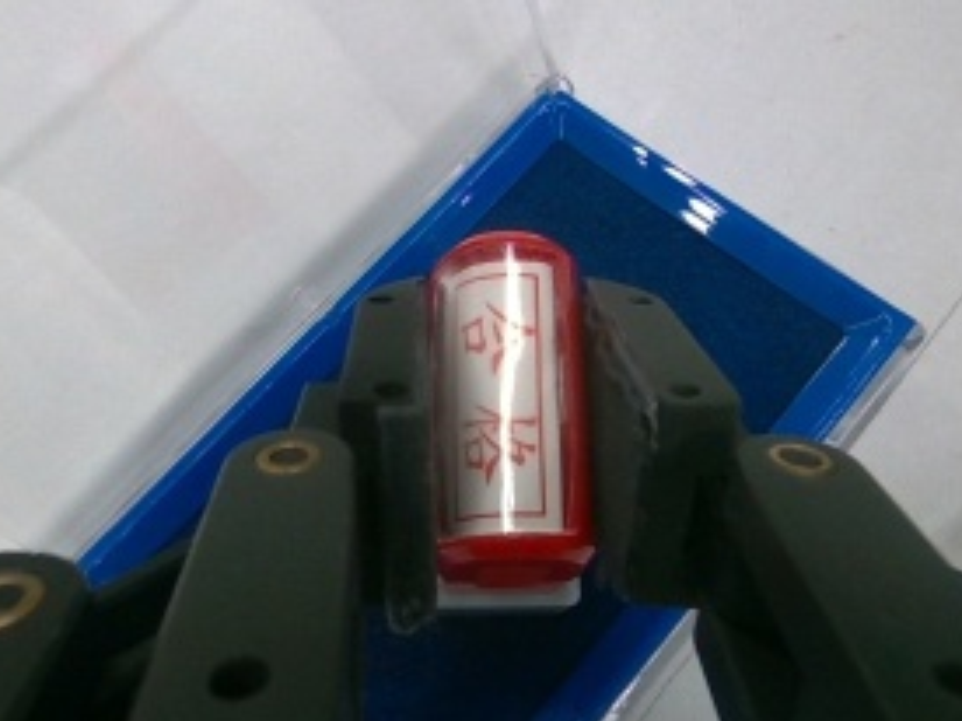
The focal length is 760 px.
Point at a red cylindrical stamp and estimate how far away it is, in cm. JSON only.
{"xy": [508, 449], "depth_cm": 9.8}
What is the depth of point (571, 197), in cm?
14.8
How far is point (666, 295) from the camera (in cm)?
14.0
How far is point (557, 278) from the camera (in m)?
0.107
